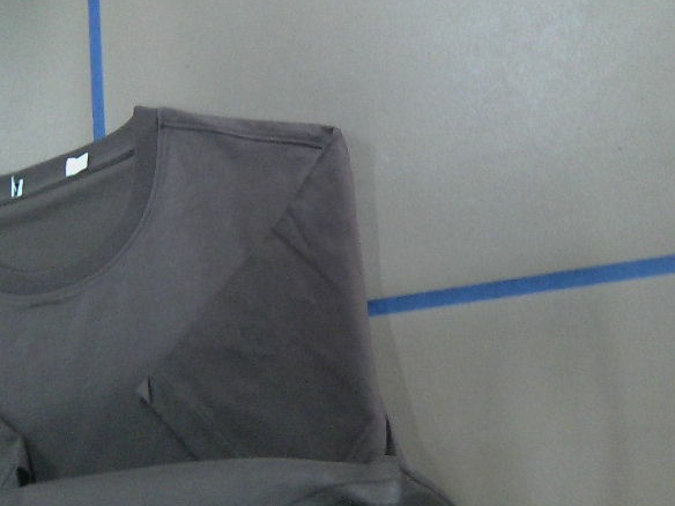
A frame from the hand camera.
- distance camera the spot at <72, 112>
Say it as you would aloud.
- forty centimetres
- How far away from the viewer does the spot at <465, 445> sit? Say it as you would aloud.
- thirty centimetres
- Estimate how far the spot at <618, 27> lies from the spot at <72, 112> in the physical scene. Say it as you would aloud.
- thirty-eight centimetres
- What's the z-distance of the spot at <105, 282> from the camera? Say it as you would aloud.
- thirty-seven centimetres
